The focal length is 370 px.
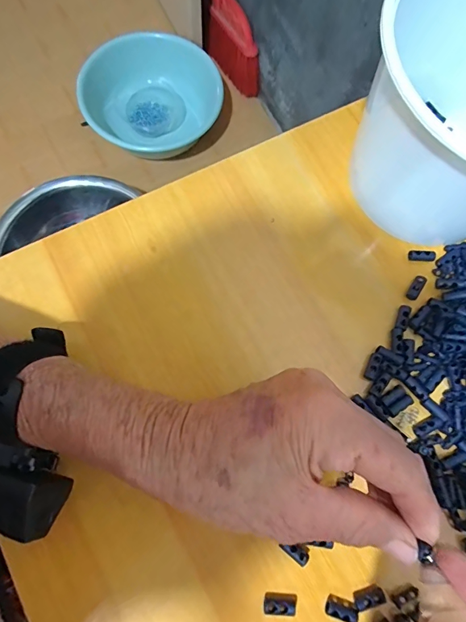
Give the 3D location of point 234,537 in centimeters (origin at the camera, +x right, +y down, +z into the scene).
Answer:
(0.1, 13.9, 22.9)

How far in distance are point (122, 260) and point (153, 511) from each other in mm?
168

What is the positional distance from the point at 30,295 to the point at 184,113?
77.8cm

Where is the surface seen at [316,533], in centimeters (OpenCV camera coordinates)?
(3.4, 9.2, 15.4)

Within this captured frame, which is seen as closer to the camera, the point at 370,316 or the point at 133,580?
the point at 133,580

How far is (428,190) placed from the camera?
9.34 inches

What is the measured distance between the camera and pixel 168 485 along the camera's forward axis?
0.519 ft

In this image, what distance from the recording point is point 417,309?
0.273m

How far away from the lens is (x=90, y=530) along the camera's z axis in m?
0.221

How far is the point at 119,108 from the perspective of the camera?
861 mm

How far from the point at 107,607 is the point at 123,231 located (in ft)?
0.785

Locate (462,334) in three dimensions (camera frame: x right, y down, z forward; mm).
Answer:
(161, 17, 261)

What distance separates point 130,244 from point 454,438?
0.861 feet

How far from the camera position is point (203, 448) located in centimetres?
15.7

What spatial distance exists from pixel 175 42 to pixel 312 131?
0.640 metres

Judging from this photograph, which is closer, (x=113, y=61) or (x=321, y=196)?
(x=321, y=196)

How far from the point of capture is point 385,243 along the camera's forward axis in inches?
11.43

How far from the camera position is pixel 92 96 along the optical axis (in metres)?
0.825

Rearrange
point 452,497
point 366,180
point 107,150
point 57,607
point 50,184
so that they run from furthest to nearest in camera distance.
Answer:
point 107,150 → point 50,184 → point 366,180 → point 452,497 → point 57,607

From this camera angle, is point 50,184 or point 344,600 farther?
point 50,184

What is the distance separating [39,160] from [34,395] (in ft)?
2.724

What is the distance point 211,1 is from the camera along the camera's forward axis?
83.0 cm

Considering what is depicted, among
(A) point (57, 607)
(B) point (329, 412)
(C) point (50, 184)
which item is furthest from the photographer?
(C) point (50, 184)
